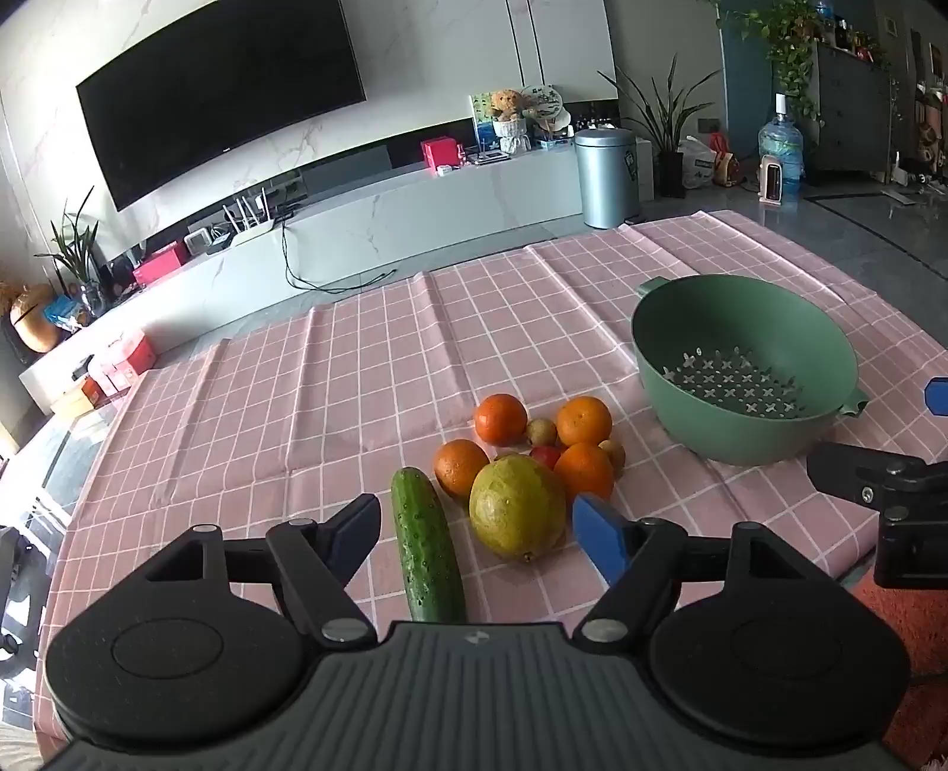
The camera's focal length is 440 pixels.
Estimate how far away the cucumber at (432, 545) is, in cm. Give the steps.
Real span ≈ 3.5 cm
Edge pixels: (399, 552), (452, 541)
Apparent span = sqrt((452 - 399)^2 + (552 - 541)^2) = 54 px
Depth = focal length * real span / apparent span = 440 * 3.5 / 54 = 28.5 cm
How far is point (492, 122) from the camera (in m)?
1.674
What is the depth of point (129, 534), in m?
0.358
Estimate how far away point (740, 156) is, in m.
2.016
